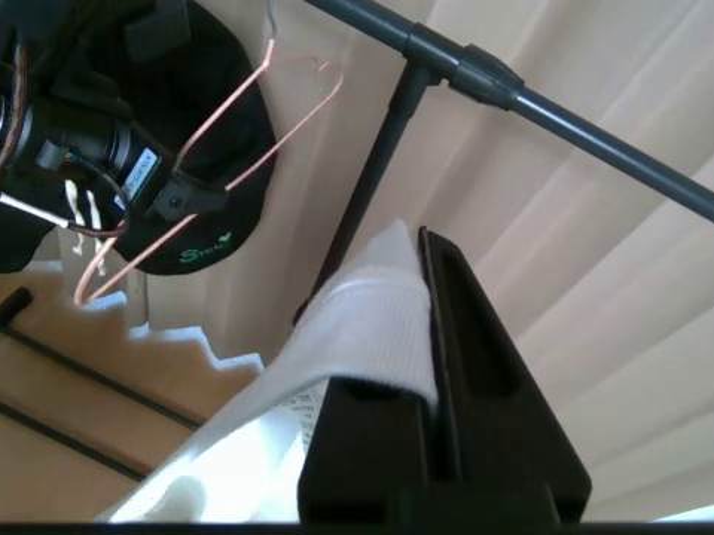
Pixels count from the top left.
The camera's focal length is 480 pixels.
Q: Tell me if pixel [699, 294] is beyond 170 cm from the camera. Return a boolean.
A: false
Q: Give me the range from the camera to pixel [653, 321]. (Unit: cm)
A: approx. 77.2 cm
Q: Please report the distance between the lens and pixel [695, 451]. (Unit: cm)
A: approx. 95.1 cm
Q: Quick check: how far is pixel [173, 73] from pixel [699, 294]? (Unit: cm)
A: approx. 78.7 cm
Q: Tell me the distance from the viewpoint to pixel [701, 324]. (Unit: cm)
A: approx. 73.9 cm
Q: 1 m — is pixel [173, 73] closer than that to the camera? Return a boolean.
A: true
